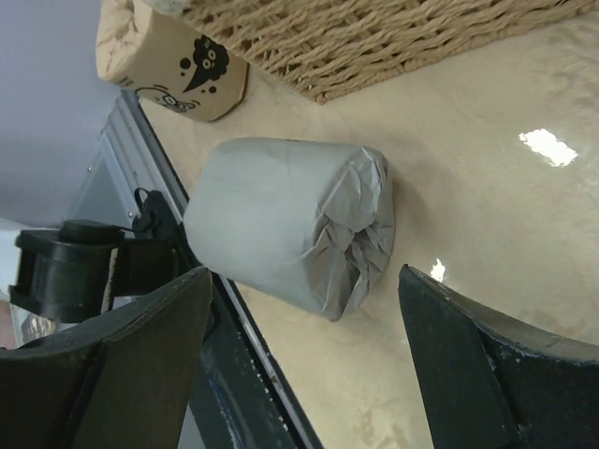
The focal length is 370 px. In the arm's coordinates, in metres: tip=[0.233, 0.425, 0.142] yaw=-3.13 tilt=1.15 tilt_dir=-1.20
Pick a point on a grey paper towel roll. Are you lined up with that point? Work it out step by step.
Grey paper towel roll: pixel (290, 217)
Where the gripper would land if lowered straight down: (425, 279)
Gap right in the picture ≈ -0.032 m
Gap up in the picture ≈ 0.031 m
Picture right, in the arm's axes = (cos(yaw), sin(yaw)) = (cos(-3.13), sin(-3.13)) = (-1.000, -0.012)
Picture up, in the arm's axes = (-sin(yaw), cos(yaw)) = (0.012, -1.000)
Move = gap right × picture right + gap up × picture up = -0.032 × (-1.000, -0.012) + 0.031 × (0.012, -1.000) = (0.032, -0.031) m
Goal = tip + move = (0.233, 0.425) + (0.032, -0.031) = (0.265, 0.394) m
Length of the move = √(0.032² + (-0.031)²) = 0.045 m
Lined up (within 0.02 m)? 0.045 ≥ 0.02, so no
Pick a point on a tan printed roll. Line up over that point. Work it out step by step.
Tan printed roll: pixel (148, 53)
Where the gripper would land if lowered straight down: (425, 279)
Gap right in the picture ≈ -0.179 m
Gap up in the picture ≈ 0.185 m
Picture right, in the arm's axes = (cos(yaw), sin(yaw)) = (cos(-3.13), sin(-3.13)) = (-1.000, -0.012)
Picture up, in the arm's axes = (-sin(yaw), cos(yaw)) = (0.012, -1.000)
Move = gap right × picture right + gap up × picture up = -0.179 × (-1.000, -0.012) + 0.185 × (0.012, -1.000) = (0.181, -0.183) m
Goal = tip + move = (0.233, 0.425) + (0.181, -0.183) = (0.414, 0.242) m
Length of the move = √(0.181² + (-0.183)²) = 0.257 m
Already lined up (within 0.02 m)? 0.257 ≥ 0.02, so no
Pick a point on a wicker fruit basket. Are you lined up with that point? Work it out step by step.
Wicker fruit basket: pixel (329, 49)
Where the gripper would land if lowered straight down: (425, 279)
Gap right in the picture ≈ -0.028 m
Gap up in the picture ≈ 0.146 m
Picture right, in the arm's axes = (cos(yaw), sin(yaw)) = (cos(-3.13), sin(-3.13)) = (-1.000, -0.012)
Picture up, in the arm's axes = (-sin(yaw), cos(yaw)) = (0.012, -1.000)
Move = gap right × picture right + gap up × picture up = -0.028 × (-1.000, -0.012) + 0.146 × (0.012, -1.000) = (0.030, -0.146) m
Goal = tip + move = (0.233, 0.425) + (0.030, -0.146) = (0.263, 0.279) m
Length of the move = √(0.030² + (-0.146)²) = 0.149 m
Lined up (within 0.02 m)? 0.149 ≥ 0.02, so no
